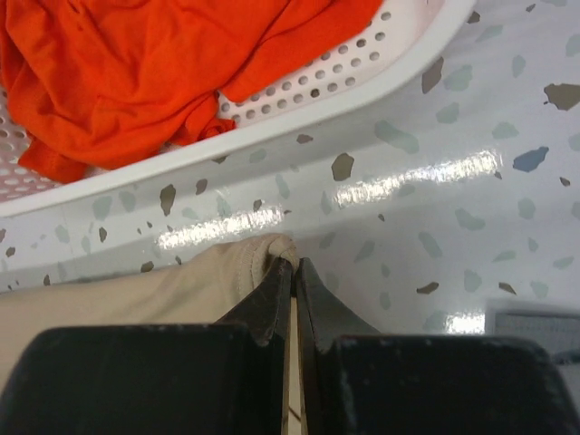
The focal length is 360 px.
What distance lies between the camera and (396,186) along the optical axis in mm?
229

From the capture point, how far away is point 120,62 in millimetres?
250

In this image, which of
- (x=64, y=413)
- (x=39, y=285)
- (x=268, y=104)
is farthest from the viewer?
(x=39, y=285)

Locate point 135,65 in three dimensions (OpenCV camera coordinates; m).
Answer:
(-0.114, -0.111, 0.250)

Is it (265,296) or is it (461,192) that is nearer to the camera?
(265,296)

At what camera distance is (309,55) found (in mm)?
228

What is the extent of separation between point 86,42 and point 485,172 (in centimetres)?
28.8

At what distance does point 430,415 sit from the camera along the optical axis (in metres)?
0.029

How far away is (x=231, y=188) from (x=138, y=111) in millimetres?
86

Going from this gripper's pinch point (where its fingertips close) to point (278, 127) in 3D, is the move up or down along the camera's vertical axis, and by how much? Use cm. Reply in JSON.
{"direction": "up", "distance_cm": 6.0}

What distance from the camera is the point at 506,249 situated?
0.212 meters

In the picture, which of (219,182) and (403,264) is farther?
(219,182)

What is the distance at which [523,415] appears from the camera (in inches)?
1.14

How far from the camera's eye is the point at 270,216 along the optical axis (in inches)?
10.07

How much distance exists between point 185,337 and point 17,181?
0.300m

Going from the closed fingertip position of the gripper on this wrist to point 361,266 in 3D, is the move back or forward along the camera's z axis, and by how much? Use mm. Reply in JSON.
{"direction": "forward", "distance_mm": 90}

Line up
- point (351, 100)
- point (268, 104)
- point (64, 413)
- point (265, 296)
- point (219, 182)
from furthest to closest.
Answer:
point (219, 182)
point (268, 104)
point (351, 100)
point (265, 296)
point (64, 413)

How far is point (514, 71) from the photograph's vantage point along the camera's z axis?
0.672 ft

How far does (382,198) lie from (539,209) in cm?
9.0

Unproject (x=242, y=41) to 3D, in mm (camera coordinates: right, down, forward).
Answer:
(-36, -118, 230)

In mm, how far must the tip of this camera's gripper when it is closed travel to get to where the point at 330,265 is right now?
100

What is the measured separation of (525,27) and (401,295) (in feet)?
0.572

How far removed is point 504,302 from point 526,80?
0.131 meters

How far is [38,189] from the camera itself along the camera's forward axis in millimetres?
265

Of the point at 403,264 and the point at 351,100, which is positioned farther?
the point at 403,264

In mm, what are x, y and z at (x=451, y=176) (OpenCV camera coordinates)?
(95, -29, 219)

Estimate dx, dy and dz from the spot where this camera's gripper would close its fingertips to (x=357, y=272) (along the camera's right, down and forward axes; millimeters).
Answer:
(42, 15, 90)
